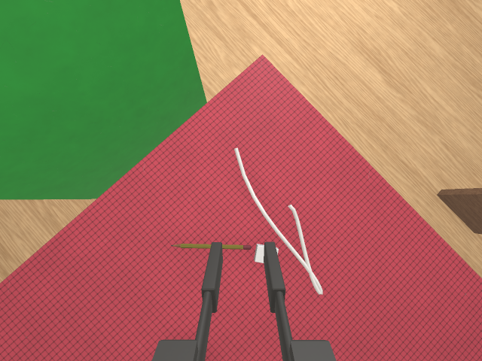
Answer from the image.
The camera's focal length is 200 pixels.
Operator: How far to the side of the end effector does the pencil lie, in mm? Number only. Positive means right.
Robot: -55
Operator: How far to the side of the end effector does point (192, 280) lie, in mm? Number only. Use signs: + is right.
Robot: -82
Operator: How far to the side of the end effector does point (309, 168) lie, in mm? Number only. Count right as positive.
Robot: +117
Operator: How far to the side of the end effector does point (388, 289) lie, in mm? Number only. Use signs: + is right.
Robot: +248
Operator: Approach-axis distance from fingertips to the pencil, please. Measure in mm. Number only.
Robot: 167
